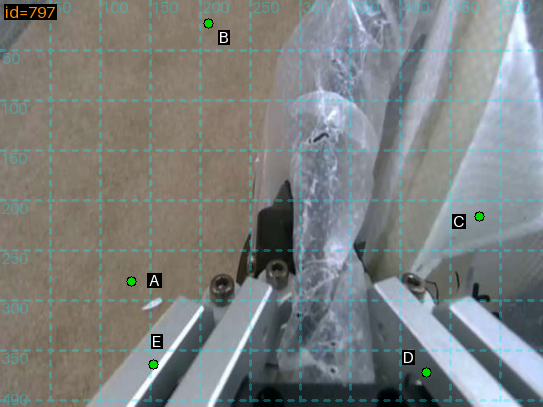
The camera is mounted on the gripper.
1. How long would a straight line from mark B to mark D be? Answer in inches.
28.0
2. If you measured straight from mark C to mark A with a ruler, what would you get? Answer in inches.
16.8
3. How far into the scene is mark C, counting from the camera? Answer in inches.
4.9
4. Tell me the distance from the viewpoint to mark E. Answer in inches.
2.6
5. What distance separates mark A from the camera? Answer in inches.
16.0
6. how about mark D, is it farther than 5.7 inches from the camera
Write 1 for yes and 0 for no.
0
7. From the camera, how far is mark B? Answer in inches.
25.7
